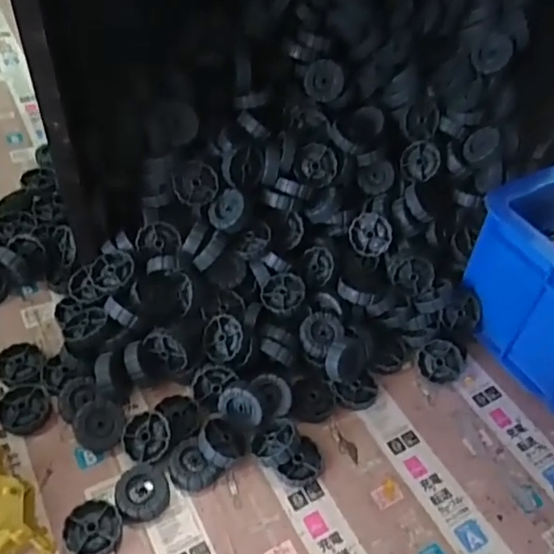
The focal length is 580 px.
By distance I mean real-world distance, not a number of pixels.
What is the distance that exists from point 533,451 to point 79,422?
1.200 ft

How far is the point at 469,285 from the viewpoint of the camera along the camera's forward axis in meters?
0.532

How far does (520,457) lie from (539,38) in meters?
0.359

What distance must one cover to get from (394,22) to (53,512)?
51.3 centimetres

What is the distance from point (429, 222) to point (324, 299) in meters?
0.129

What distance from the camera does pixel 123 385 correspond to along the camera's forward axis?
0.476 m

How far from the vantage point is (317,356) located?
0.493 m

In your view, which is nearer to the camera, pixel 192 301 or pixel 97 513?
pixel 97 513

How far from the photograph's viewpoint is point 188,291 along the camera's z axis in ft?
1.667

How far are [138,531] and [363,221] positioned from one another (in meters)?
0.321

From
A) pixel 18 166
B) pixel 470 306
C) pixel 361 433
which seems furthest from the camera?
pixel 18 166

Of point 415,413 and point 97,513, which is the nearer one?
point 97,513

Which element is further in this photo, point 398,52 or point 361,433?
point 398,52

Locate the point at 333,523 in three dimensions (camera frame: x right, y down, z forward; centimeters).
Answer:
(4.2, 18.2, 42.8)

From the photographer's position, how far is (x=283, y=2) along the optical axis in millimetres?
521

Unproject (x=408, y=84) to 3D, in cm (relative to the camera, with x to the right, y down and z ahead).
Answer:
(12.6, -18.5, 55.8)

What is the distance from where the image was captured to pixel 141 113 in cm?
50.4

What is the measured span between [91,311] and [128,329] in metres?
0.040

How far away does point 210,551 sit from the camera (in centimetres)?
40.6

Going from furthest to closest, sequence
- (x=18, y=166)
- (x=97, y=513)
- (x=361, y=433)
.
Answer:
1. (x=18, y=166)
2. (x=361, y=433)
3. (x=97, y=513)

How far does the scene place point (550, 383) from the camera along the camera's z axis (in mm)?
485

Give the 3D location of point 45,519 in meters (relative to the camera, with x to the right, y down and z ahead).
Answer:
(-0.165, 0.172, 0.411)

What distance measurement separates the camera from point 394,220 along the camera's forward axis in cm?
54.2
